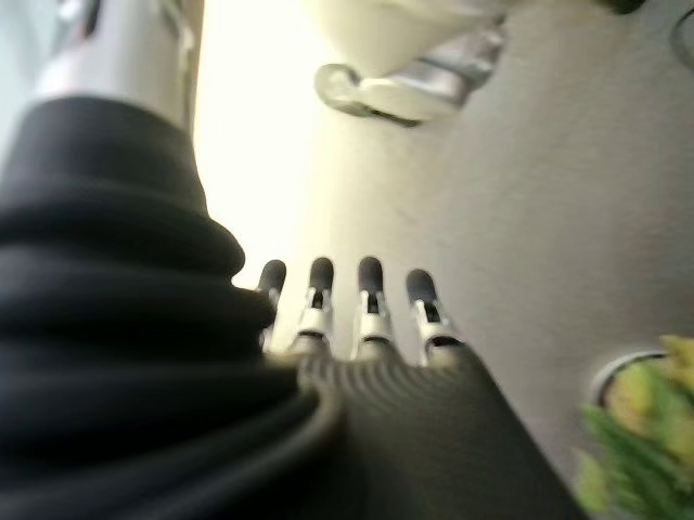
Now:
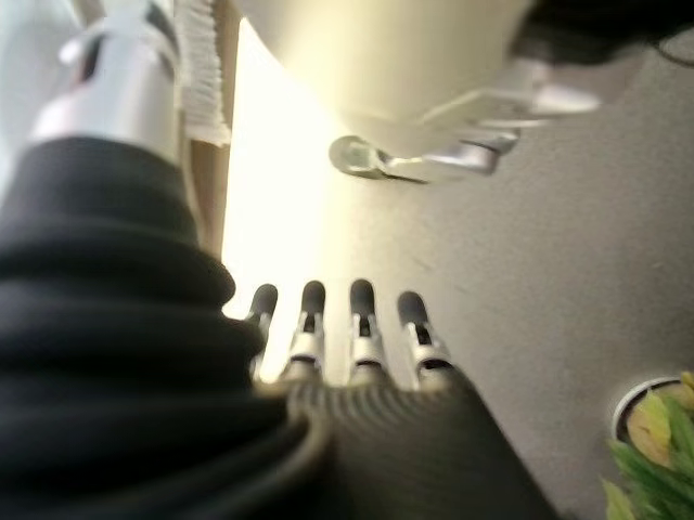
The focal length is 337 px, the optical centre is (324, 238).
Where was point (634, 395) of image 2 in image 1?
[618, 367]
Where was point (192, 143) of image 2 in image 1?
hidden
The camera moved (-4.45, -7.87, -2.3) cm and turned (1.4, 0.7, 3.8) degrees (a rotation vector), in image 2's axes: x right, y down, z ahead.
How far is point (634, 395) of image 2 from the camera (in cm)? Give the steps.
Same point in image 1: (618, 367)
Lens distortion: too large to triangulate
Depth ≈ 63.7 cm
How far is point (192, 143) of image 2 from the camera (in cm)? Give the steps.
Same point in image 1: hidden, so can't triangulate
Depth ≈ 40.4 cm
